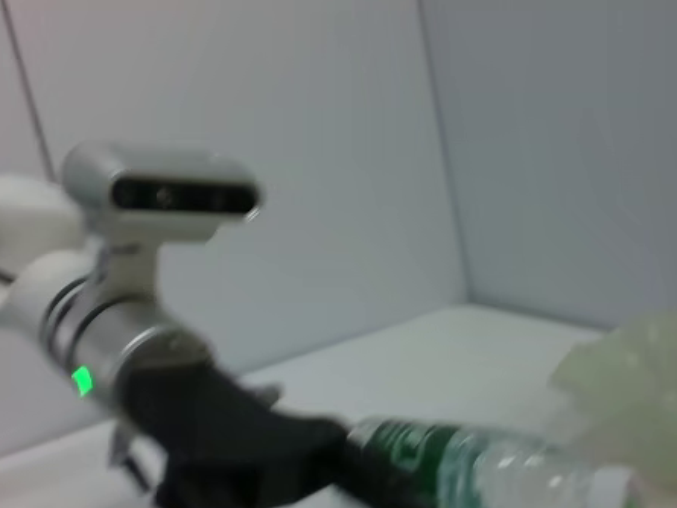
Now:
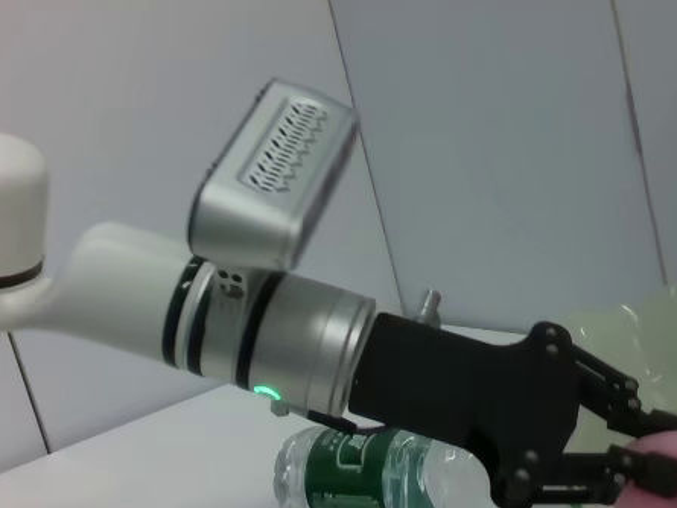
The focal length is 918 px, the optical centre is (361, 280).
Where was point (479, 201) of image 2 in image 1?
[554, 193]
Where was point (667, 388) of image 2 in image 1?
out of view
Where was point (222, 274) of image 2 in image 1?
moved
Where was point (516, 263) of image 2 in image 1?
[588, 258]
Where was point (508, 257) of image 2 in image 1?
[581, 252]
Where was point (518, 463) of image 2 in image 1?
moved
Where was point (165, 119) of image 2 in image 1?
[242, 97]
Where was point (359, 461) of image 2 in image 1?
[415, 458]
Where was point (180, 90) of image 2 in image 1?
[259, 68]
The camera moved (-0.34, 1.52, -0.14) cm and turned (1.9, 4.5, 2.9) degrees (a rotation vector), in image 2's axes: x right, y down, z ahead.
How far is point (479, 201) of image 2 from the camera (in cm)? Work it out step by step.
Same point in image 1: (554, 193)
Lens distortion: small
Corrected for the turn = (554, 193) rotated by (-1.9, -4.5, -2.9) degrees = (476, 217)
Disparity in y = 217 − 201 = 16 px
Pixels from centre = 217 − 280 = -63 px
Depth = (focal length × move down − pixels from centre × move ahead) / disparity = (918 × 1.52 − (-63) × (-0.14)) / 16 = (1395.36 − 8.82) / 16 = 1386.54 / 16 = 86.7 cm
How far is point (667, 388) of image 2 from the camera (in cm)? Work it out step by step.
Same point in image 1: out of view, so can't triangulate
Depth by eye ≈ 61.6 cm
